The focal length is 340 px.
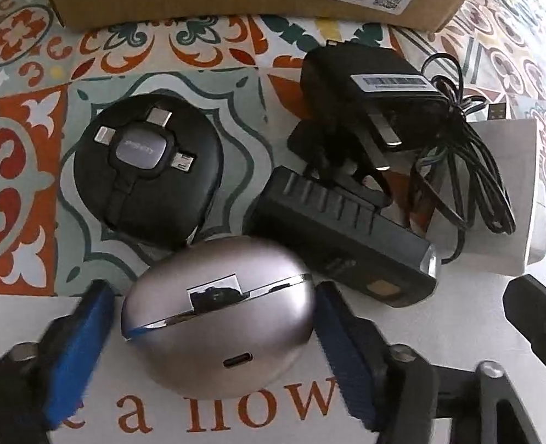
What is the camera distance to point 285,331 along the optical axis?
0.322ft

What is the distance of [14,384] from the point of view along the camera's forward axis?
2.13 inches

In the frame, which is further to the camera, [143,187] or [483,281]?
[483,281]

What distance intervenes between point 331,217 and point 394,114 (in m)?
0.047

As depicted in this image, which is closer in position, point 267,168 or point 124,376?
point 124,376

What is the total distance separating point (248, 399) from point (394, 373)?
6.3 centimetres

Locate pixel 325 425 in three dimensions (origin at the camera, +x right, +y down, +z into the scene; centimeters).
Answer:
(2.4, 8.2, 11.9)

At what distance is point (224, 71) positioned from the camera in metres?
0.146

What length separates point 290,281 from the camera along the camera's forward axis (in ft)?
0.333

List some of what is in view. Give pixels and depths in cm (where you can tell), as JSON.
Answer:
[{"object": "black ribbed block", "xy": [343, 244], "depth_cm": 10.7}, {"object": "silver egg-shaped earbud case", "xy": [219, 315], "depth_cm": 9.2}, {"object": "round black cable reel", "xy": [147, 170]}]

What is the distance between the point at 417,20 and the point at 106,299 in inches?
8.58

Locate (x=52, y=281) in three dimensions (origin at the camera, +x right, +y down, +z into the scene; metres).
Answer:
(-0.085, 0.025, 0.111)

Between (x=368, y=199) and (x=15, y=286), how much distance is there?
14.3cm

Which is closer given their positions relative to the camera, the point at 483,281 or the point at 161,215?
the point at 161,215

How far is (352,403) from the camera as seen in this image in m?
0.081

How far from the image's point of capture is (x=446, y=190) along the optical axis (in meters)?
0.130

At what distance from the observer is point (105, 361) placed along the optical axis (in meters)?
0.109

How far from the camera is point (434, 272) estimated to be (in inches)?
4.38
